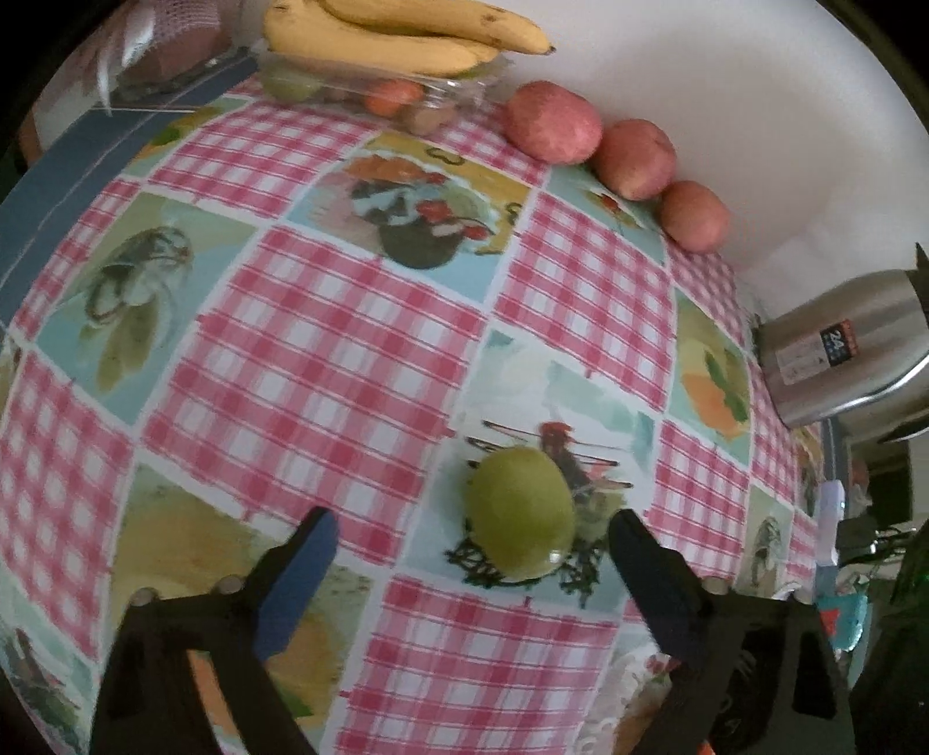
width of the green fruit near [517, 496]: 0.037 metres.
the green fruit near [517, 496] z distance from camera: 0.116 metres.
